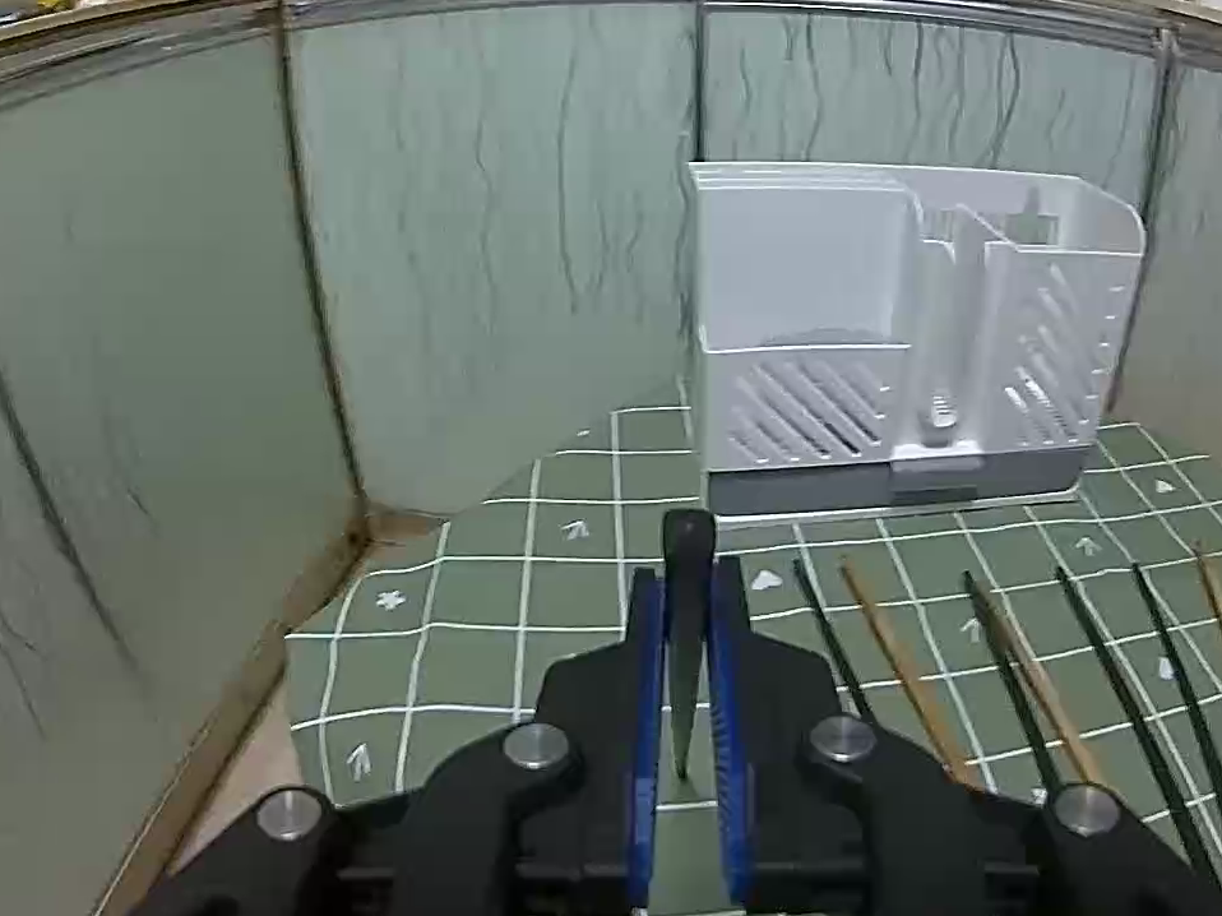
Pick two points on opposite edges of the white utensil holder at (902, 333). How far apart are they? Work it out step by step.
Physical size ≈ 19.2 cm
Edges: (917, 167), (921, 503)
Size in the image = √((921 − 917)² + (503 − 167)²) = 336 px
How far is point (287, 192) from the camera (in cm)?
79.0
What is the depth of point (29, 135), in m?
0.417
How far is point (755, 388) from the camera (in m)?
0.390
